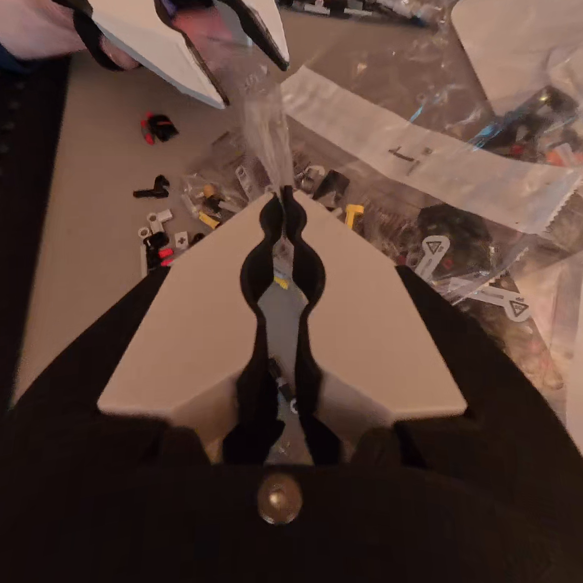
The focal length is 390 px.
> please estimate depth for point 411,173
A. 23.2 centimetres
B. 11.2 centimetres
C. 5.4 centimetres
A
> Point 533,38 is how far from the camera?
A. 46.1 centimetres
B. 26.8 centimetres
B
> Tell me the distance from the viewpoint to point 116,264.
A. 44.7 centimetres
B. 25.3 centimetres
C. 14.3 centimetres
B
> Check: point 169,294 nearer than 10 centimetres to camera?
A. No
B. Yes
B
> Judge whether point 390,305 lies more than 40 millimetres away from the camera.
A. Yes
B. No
A
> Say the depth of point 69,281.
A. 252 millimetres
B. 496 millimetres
A
